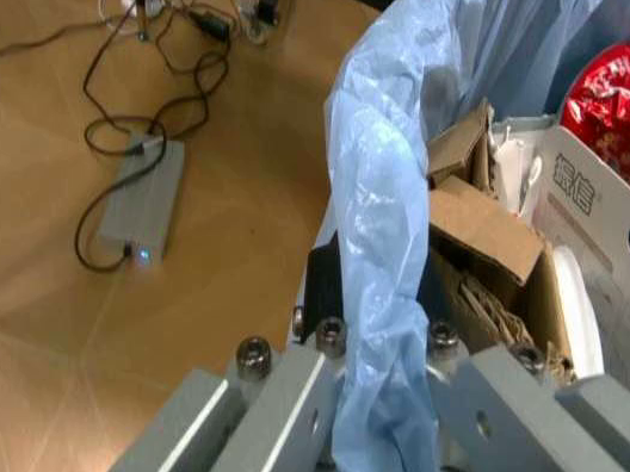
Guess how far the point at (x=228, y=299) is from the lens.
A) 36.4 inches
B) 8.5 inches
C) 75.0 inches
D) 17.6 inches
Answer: A
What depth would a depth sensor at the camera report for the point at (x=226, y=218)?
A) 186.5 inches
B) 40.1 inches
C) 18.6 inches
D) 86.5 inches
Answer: B
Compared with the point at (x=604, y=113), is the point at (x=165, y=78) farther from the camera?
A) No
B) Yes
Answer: B
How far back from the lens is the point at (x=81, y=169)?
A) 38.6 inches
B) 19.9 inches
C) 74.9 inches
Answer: A
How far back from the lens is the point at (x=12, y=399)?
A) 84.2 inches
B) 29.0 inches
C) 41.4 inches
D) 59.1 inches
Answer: B
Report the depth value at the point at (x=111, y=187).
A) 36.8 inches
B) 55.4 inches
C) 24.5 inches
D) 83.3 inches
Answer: A
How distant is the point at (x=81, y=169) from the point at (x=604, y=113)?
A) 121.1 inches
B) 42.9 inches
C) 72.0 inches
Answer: B
